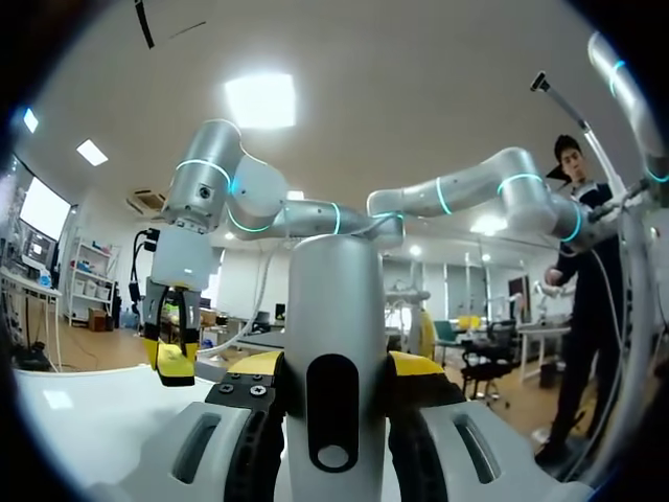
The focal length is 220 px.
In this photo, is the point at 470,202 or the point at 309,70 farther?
the point at 309,70

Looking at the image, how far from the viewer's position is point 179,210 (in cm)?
23.5

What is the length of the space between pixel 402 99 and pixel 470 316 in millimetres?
4255

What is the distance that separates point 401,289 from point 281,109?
1.909 meters

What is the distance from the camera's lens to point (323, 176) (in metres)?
2.670

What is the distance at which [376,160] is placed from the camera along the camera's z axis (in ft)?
7.651

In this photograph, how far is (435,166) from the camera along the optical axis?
2292 millimetres

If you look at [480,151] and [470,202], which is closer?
[470,202]

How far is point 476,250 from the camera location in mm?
4415

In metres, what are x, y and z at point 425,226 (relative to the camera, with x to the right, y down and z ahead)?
(1.560, -0.592, 3.771)

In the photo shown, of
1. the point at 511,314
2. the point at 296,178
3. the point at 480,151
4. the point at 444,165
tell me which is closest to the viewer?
the point at 480,151

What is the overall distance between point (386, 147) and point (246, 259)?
3.949m

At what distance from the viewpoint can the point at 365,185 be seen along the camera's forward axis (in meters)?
2.817

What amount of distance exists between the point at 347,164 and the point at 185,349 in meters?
2.547

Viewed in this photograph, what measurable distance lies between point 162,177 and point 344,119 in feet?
9.027

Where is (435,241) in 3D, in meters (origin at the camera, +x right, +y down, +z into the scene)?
(1.983, -0.374, 4.289)

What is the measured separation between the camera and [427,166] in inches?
91.55

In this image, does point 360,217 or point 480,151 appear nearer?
point 360,217

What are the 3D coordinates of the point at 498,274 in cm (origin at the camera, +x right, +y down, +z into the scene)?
(387.3, 37.8, 440.9)

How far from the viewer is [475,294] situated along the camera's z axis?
433.1cm

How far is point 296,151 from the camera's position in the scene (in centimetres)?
223.0

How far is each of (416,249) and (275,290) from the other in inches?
127.20

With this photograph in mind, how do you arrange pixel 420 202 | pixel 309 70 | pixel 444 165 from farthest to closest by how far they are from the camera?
pixel 444 165
pixel 309 70
pixel 420 202
